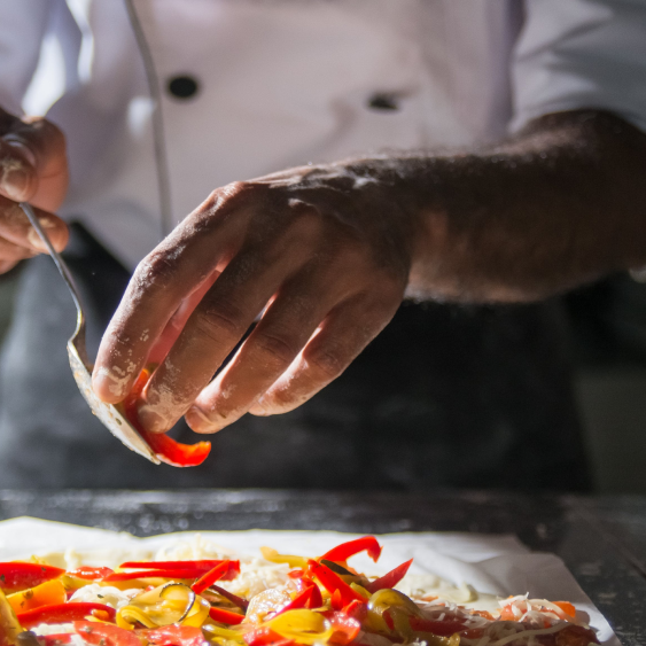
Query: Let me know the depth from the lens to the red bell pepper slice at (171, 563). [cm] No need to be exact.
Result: 67cm
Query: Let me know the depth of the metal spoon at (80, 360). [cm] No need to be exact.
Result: 63cm
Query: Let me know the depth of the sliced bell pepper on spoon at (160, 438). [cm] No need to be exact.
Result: 62cm
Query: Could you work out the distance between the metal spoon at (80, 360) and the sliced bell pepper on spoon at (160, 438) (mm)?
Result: 56mm
